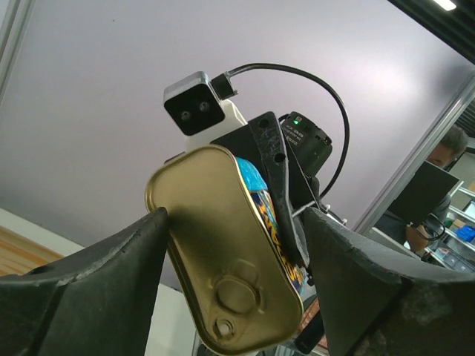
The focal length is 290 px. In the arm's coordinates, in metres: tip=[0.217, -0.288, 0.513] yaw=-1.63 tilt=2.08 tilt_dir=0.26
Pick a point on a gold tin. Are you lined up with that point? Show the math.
Gold tin: at (245, 303)
Where the gripper would land, going straight down: (235, 214)
Error right in the image: about 0.022 m
Error up in the image: about -0.025 m
Image right, in the arm's axes = (cos(yaw), sin(yaw)) = (cos(-1.63), sin(-1.63)) = (-0.059, -0.998)
Image up, in the arm's axes = (-sin(yaw), cos(yaw)) = (0.998, -0.059)
Move = error right * image right + error up * image up = 0.022 * (-0.059, -0.998) + (-0.025) * (0.998, -0.059) = (-0.026, -0.020) m
Target = tip + move = (0.217, -0.288) + (-0.026, -0.020) = (0.191, -0.308) m
Distance to move = sqrt((-0.026)^2 + (-0.020)^2) = 0.033 m
Lined up (within 0.02 m)? 0.033 >= 0.02, so no
